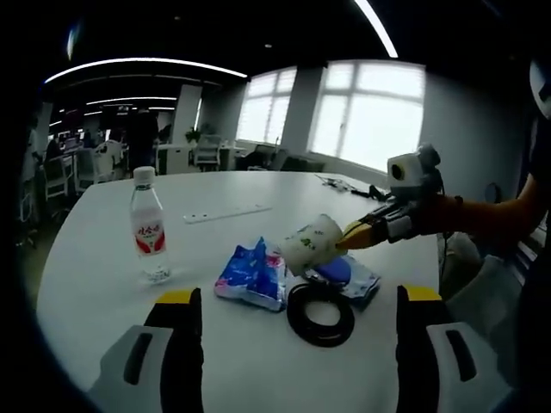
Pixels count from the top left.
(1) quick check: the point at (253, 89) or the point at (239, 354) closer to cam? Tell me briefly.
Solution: The point at (239, 354).
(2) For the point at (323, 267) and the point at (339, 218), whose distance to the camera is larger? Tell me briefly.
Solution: The farther one is the point at (339, 218).
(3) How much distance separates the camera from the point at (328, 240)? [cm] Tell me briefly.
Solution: Somewhere near 22.8cm.
